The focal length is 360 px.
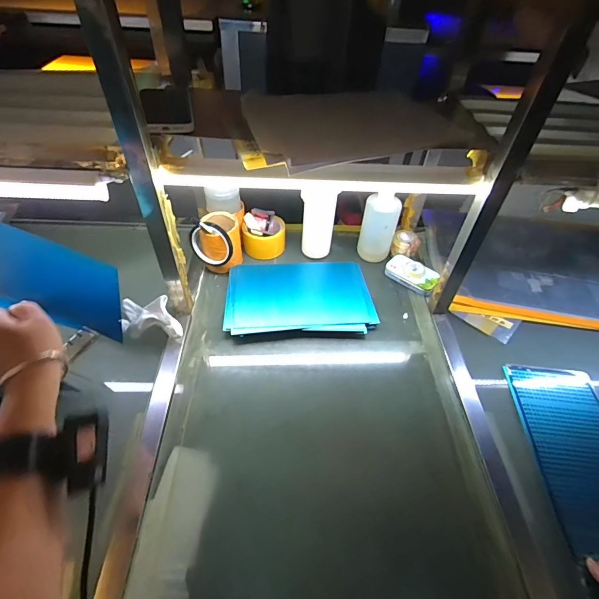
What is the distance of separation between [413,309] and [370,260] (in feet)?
0.518

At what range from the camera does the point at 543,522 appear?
47.6 centimetres

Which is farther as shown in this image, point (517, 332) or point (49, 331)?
point (517, 332)

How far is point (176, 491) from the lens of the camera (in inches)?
18.66

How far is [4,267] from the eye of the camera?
64.8 cm

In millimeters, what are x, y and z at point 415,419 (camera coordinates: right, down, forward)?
(186, 194, 572)

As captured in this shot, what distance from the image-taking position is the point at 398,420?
1.876 ft

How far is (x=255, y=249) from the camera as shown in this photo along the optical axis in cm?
79.2

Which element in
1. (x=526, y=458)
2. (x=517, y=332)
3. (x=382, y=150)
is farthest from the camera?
(x=517, y=332)

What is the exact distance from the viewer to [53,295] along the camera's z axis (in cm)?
63.4

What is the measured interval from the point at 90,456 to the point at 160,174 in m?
0.368

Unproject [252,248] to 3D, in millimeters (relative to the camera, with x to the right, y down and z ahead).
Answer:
(-104, -113, 792)

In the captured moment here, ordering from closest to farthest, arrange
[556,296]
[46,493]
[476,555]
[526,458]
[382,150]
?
1. [46,493]
2. [476,555]
3. [526,458]
4. [382,150]
5. [556,296]

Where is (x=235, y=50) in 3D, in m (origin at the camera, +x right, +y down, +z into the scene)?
(-0.225, -0.882, 1.258)

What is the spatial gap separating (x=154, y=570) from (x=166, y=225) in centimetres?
44.5

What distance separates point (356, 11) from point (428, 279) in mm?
1657

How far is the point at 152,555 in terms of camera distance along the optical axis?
0.422m

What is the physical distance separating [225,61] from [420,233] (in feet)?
3.266

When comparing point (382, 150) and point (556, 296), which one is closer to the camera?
point (382, 150)

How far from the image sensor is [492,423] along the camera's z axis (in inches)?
22.51

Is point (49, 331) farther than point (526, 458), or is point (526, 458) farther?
point (526, 458)

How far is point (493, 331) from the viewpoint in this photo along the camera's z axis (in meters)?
0.705

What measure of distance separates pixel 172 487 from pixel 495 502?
44.3 cm
